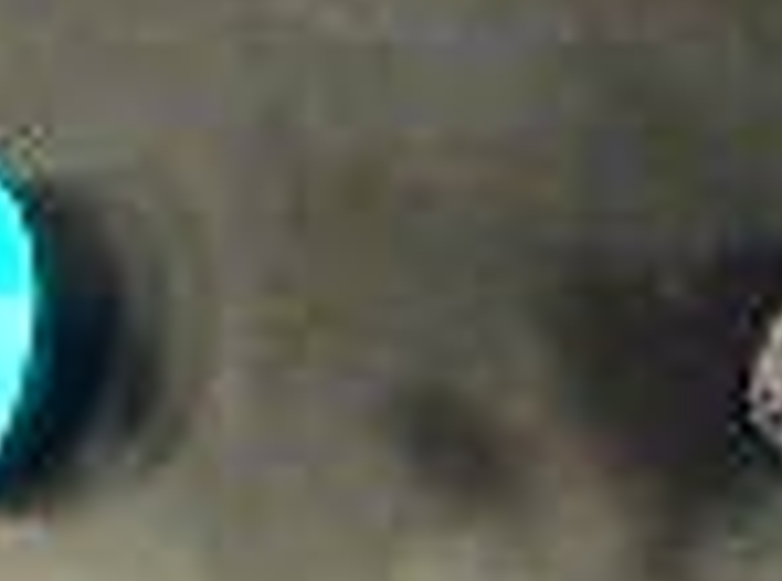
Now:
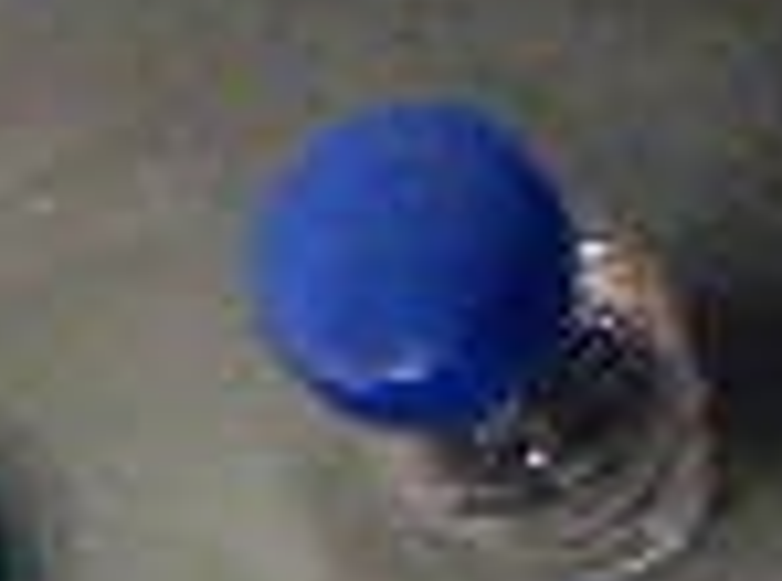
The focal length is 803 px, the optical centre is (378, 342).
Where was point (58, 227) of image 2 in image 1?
[234, 3]
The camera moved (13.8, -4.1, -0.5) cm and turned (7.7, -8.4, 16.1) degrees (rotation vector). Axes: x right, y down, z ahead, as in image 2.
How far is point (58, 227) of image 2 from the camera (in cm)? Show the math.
Match in image 1: (234, 3)
Lens distortion: too large to triangulate
Depth ≈ 47.0 cm
